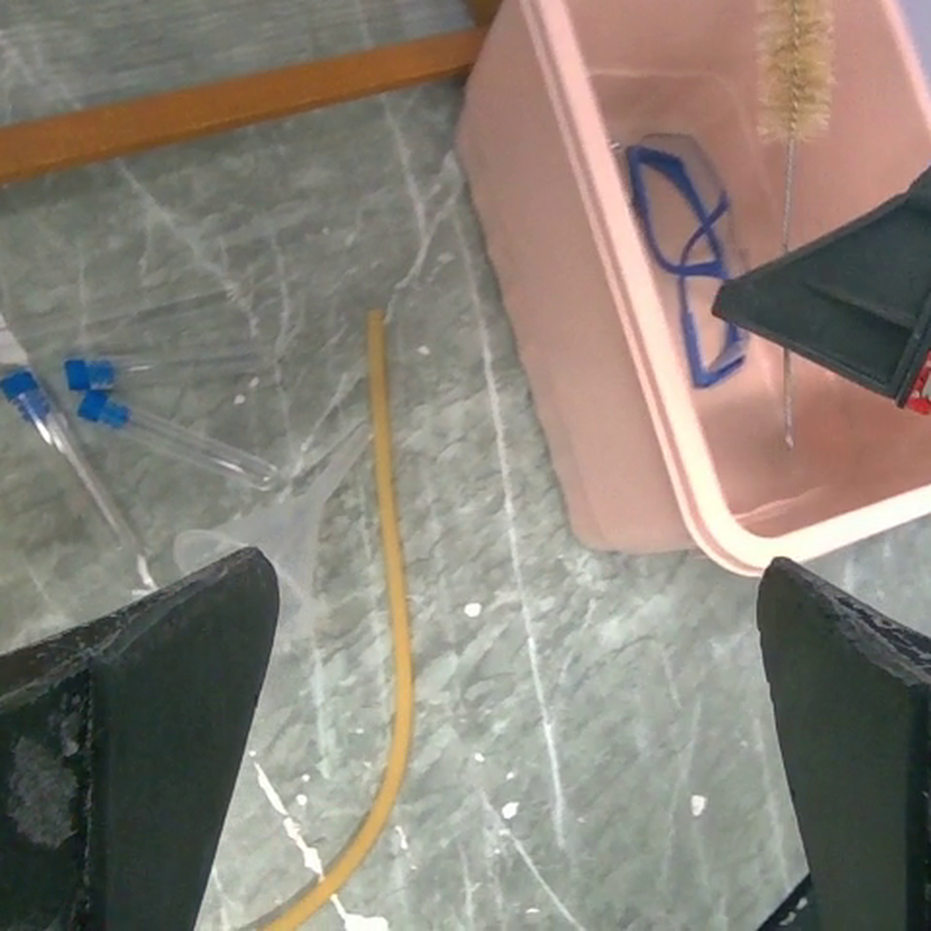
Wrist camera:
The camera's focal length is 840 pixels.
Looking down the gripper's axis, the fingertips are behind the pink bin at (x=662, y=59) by 0.393 meters.
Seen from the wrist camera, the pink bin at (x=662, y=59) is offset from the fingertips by 0.066 meters to the right.
